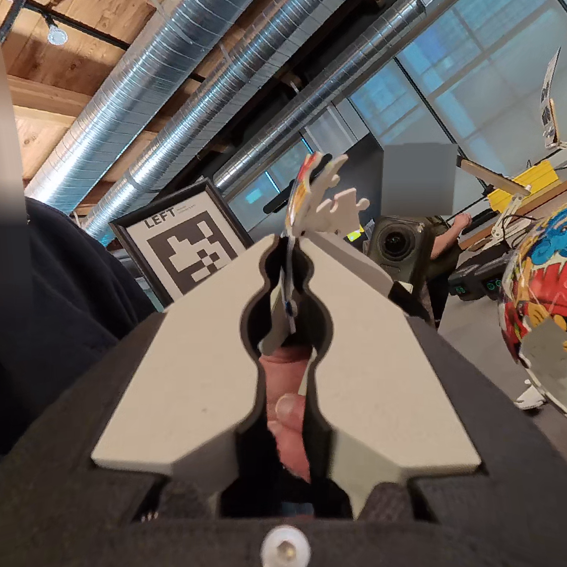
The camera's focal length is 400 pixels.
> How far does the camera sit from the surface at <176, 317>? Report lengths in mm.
about 94 millimeters
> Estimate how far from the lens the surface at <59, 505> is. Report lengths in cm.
about 5.8 centimeters
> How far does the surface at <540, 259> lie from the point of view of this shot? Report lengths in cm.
about 18.5 centimeters
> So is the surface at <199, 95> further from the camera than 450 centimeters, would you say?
nope
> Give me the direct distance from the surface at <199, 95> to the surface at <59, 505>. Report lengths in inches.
about 153.8 inches
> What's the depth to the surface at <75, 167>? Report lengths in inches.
about 128.6 inches
